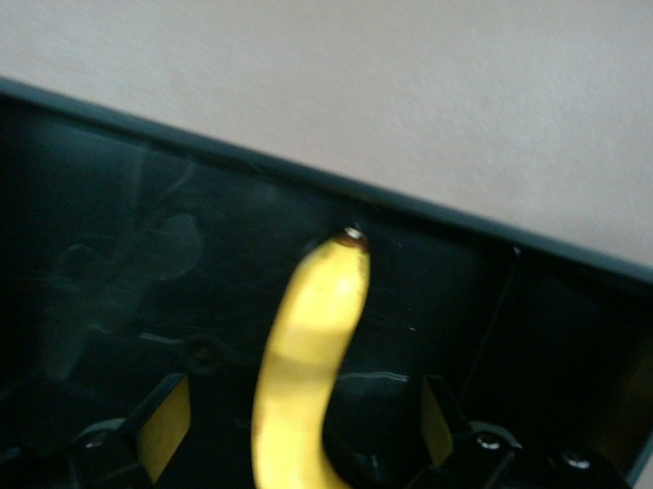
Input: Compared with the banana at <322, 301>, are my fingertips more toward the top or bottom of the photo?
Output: bottom
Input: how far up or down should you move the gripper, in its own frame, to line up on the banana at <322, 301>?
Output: 38 millimeters up
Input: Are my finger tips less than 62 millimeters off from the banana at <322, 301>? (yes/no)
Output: yes
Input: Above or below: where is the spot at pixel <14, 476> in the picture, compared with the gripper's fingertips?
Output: below
